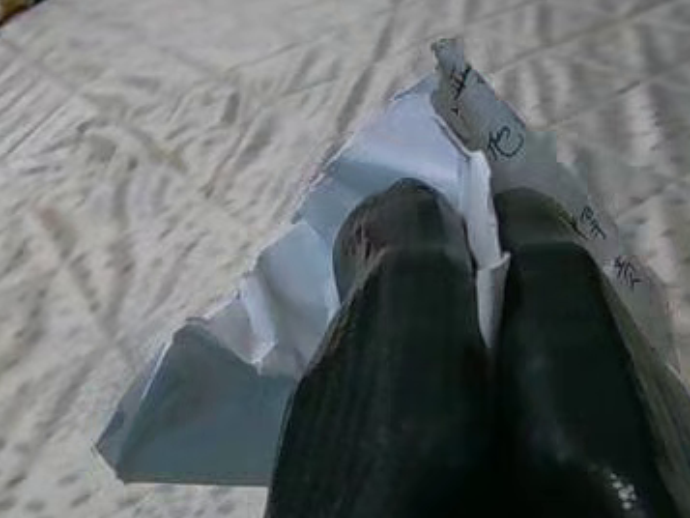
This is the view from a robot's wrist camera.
[request] Roughly how far is the spot at (x=37, y=339) from the spot at (x=288, y=182) in the actual scene? (Unit: centimeters)
[reply] 16.4 centimeters
[request] If I'm looking through this camera, how far away is the spot at (x=37, y=339)? (Unit: centimeters)
[reply] 40.5 centimeters
[request] What distance separates the spot at (x=603, y=118) from the camera? (Unit: centimeters)
[reply] 47.6 centimeters
[request] What's the distance from my viewpoint to the spot at (x=439, y=82)? (Unit: centimeters)
[reply] 11.3 centimeters
[request] Of the spot at (x=192, y=374) and the spot at (x=321, y=33), which is a longer way from the camera?
[reply] the spot at (x=321, y=33)
[request] How much larger is the depth of the spot at (x=288, y=182) than that of the spot at (x=147, y=501)? (Unit: centimeters)
[reply] 17.7 centimeters
[request] Please give distance of the spot at (x=603, y=118) from the spot at (x=439, y=82). (Unit: centimeters)
[reply] 39.6 centimeters
